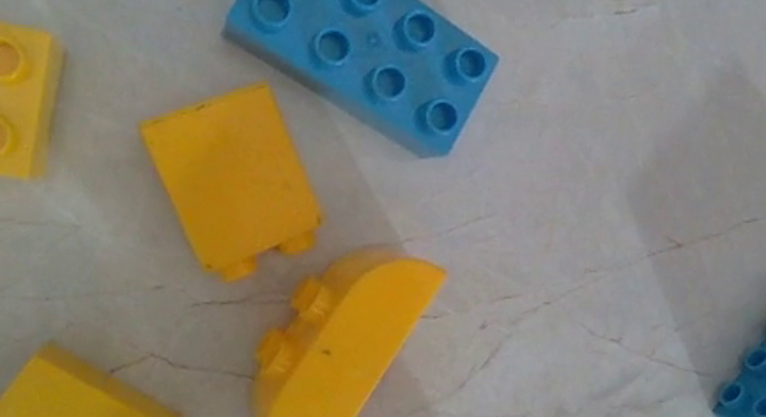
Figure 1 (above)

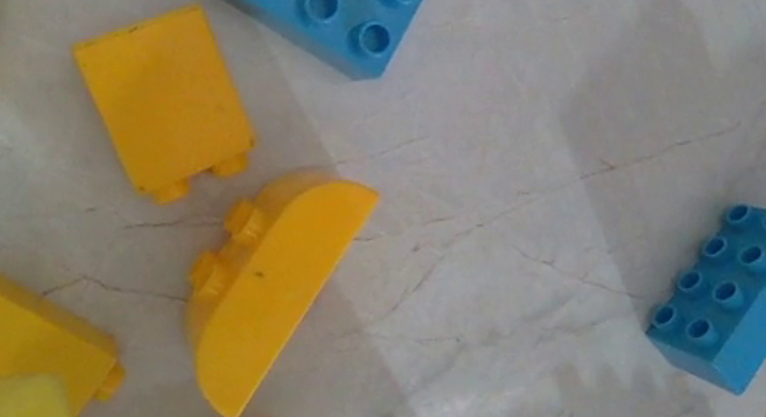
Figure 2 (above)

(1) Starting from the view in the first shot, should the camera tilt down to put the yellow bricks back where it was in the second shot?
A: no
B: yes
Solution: B
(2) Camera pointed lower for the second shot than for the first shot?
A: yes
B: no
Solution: A
